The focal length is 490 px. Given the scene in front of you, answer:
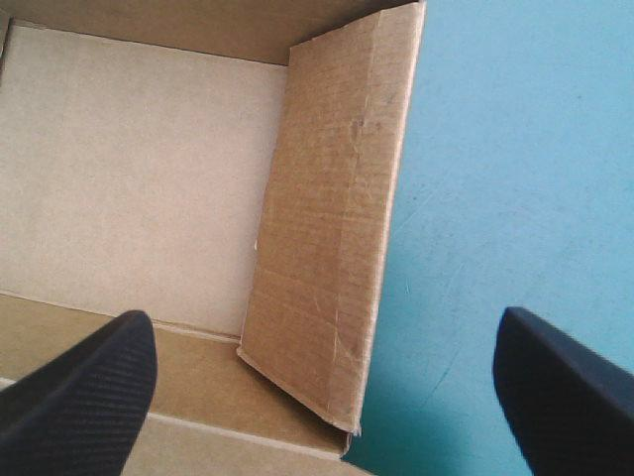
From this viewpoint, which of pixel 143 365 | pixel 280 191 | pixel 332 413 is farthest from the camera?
pixel 280 191

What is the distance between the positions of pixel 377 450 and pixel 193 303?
142 mm

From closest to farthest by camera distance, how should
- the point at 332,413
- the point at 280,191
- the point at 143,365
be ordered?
1. the point at 143,365
2. the point at 332,413
3. the point at 280,191

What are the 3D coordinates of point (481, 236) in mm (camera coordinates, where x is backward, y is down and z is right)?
(-302, 13, 102)

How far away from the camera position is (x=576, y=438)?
0.289ft

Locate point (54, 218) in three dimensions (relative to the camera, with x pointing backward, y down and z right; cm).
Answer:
(-31.1, 0.2, -16.4)

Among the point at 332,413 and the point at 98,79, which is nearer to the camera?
the point at 332,413

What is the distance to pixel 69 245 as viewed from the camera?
30.9 cm

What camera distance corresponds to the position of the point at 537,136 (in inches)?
11.98

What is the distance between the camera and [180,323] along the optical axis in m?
0.301

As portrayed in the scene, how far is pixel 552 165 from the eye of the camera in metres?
0.302

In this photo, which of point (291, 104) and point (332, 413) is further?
point (291, 104)

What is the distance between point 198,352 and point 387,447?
0.129 meters

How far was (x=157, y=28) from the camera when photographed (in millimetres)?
291

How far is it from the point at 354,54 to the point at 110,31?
174 mm

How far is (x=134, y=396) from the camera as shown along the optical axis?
110 mm

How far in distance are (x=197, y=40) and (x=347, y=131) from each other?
13.6cm

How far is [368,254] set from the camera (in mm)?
187

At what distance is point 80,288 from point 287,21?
20.3 cm

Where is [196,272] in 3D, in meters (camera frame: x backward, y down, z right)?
(-0.304, 0.036, -0.074)

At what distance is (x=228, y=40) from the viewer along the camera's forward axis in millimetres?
288

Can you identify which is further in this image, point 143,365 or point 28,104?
point 28,104

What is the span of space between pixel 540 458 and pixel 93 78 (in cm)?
31.8
